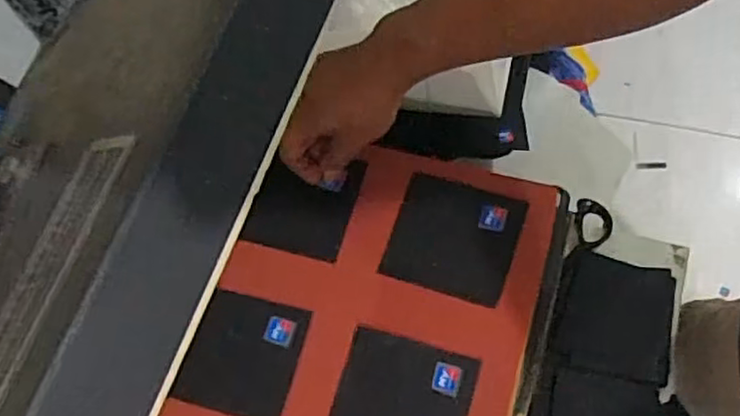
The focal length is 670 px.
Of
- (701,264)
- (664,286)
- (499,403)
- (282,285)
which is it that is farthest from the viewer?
(701,264)

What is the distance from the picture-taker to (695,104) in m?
1.248

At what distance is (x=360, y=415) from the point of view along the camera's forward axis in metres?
0.508

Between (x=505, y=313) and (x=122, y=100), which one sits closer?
(x=122, y=100)

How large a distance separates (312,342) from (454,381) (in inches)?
4.54

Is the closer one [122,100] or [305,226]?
[122,100]

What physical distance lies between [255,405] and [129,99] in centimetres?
30.2

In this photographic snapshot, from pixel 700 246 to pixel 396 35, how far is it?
965mm

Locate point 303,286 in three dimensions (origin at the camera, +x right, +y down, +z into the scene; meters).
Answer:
(-0.052, 0.062, 0.549)

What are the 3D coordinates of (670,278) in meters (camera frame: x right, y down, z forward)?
(0.289, 0.068, 0.618)

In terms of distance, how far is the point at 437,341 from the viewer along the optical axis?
0.510m

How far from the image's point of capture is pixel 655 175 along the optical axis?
122.3 centimetres

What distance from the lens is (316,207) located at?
559 mm

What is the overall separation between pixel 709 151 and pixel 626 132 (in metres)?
0.163

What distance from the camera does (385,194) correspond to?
55.8 centimetres

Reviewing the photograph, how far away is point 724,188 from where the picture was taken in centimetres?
120.3

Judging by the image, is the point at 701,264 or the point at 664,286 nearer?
the point at 664,286

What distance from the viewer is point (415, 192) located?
0.552 m

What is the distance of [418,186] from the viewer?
1.814 feet

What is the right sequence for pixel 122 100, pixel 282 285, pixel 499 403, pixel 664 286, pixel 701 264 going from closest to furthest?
pixel 122 100
pixel 499 403
pixel 282 285
pixel 664 286
pixel 701 264

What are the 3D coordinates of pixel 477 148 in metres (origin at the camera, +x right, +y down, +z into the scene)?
(0.118, -0.065, 0.721)

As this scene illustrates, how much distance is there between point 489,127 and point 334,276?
266 millimetres

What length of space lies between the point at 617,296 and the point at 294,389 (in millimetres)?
313
